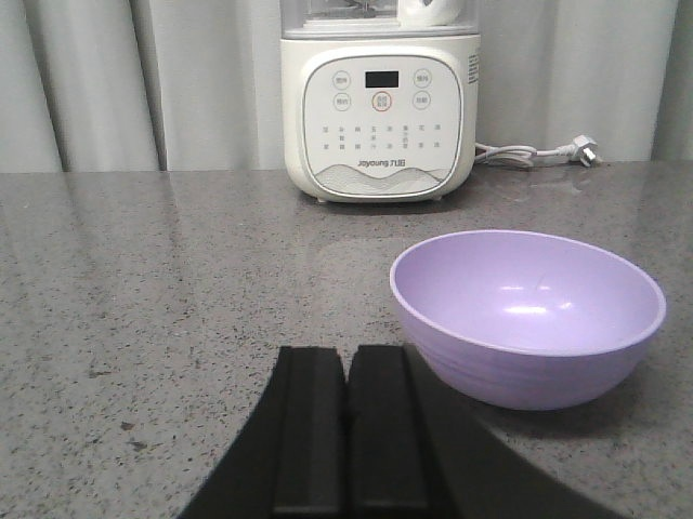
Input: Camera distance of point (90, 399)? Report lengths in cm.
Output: 29.9 centimetres.
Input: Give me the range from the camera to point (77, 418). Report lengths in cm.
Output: 28.4 centimetres.
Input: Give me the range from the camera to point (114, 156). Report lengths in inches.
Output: 28.6 inches.
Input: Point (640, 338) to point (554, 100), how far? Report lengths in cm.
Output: 53.2 centimetres.
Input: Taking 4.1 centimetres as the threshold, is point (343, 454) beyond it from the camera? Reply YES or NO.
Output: YES.
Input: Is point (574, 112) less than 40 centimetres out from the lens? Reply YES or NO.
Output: NO.
